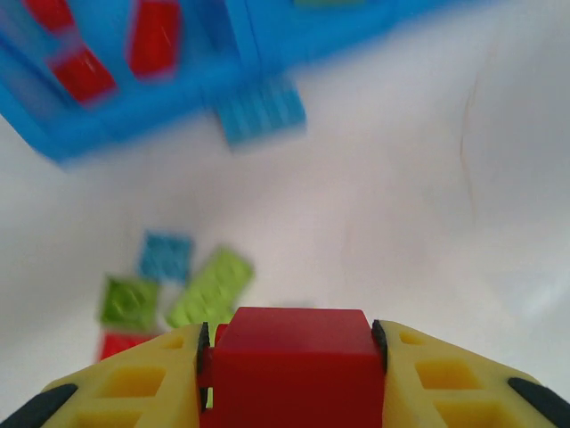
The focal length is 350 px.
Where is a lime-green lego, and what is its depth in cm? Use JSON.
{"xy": [129, 300], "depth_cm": 22.9}
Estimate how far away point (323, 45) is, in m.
0.26
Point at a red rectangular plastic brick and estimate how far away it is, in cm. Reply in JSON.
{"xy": [155, 46], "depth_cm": 26.5}
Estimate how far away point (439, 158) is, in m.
0.29
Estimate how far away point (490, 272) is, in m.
0.27
